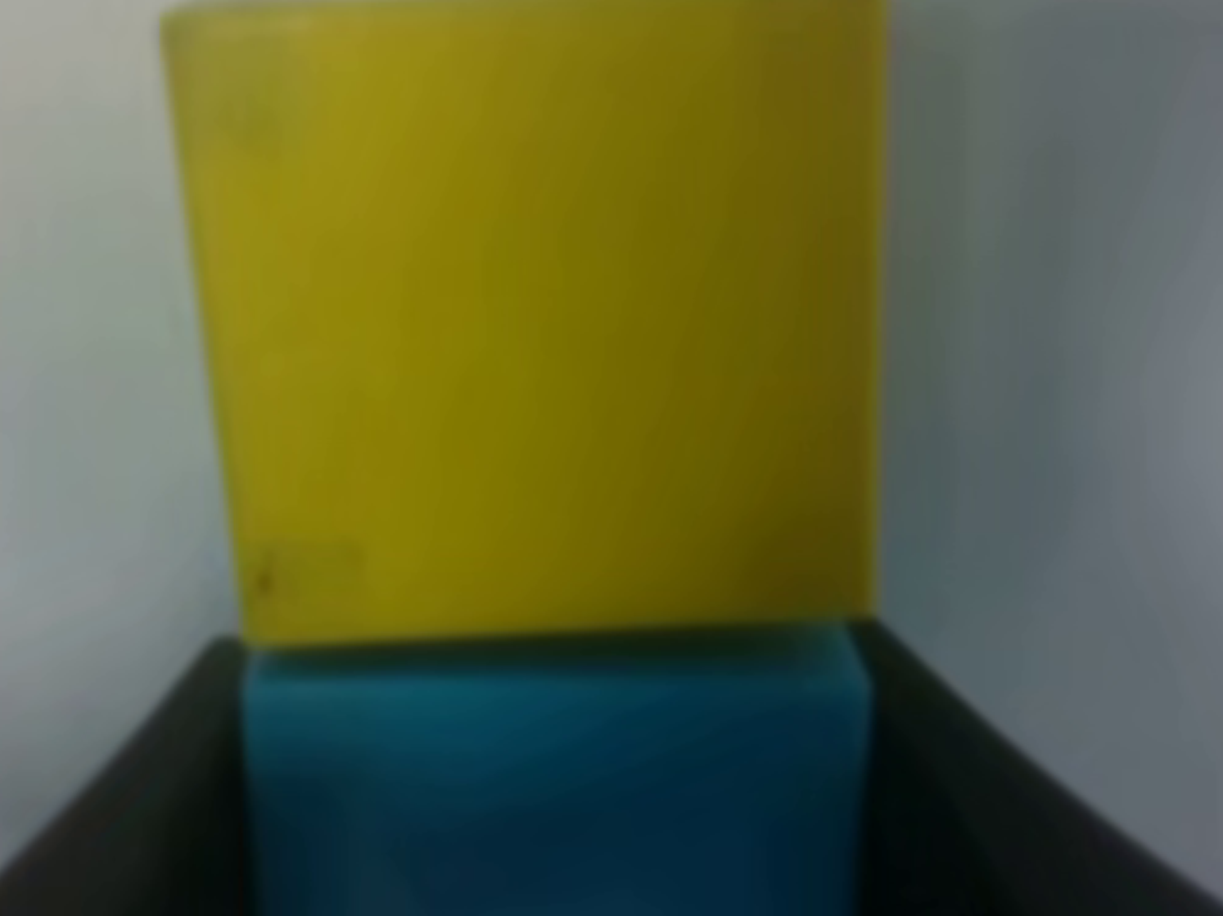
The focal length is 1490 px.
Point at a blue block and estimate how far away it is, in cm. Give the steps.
Pixel: (548, 782)
Edges: (246, 774), (863, 774)
Size in the image = 863 - 246 = 617 px
Actual size ≈ 4.1 cm
Depth = focal length · actual size / size in the image = 1490 · 4.1 / 617 = 9.9 cm
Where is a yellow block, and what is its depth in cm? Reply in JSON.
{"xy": [536, 273], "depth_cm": 8.7}
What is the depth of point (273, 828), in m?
0.10
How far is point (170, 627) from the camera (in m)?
0.14
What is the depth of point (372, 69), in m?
0.08
